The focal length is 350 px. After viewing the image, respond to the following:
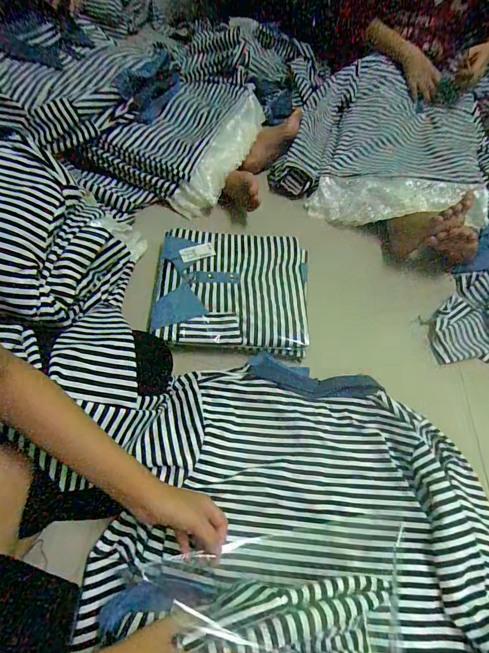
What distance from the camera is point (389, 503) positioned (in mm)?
526

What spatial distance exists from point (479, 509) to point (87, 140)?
0.998 metres

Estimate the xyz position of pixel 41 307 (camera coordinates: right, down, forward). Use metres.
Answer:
(-0.269, -0.026, 0.467)

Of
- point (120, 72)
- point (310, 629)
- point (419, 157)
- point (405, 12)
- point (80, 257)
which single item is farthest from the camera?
point (405, 12)

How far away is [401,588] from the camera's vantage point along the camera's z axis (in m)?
0.472

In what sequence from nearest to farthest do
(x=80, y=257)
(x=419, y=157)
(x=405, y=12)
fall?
(x=80, y=257)
(x=419, y=157)
(x=405, y=12)

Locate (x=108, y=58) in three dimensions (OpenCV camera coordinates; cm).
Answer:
(-28.1, -55.5, 73.1)

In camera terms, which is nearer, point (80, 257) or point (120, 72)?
point (80, 257)

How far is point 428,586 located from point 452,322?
0.469 meters

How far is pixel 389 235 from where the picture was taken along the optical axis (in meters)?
0.836

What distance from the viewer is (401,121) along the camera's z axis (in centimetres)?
92.7

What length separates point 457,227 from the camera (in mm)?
695

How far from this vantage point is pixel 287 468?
1.757 feet

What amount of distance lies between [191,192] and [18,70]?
39.9 centimetres

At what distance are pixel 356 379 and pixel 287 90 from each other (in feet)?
2.959

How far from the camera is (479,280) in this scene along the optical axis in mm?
779

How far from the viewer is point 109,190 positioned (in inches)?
29.85

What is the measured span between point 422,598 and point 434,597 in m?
0.015

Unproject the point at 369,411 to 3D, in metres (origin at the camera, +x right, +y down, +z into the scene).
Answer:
(0.208, 0.141, 0.586)

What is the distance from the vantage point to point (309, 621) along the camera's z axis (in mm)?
365

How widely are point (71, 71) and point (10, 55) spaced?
112mm

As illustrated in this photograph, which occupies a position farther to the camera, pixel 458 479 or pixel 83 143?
pixel 83 143

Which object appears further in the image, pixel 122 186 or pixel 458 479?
pixel 122 186
